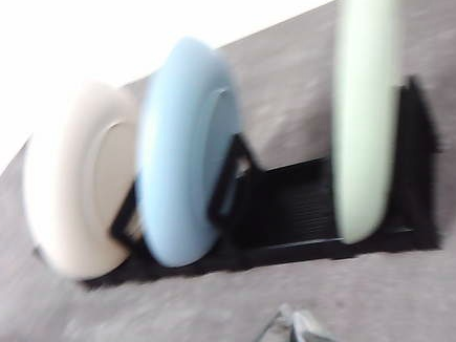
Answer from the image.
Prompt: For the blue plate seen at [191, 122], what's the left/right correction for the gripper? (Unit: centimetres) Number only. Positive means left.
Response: 7.3

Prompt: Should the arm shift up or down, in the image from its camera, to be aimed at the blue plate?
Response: up

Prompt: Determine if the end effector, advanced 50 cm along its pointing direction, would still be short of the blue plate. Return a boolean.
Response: false

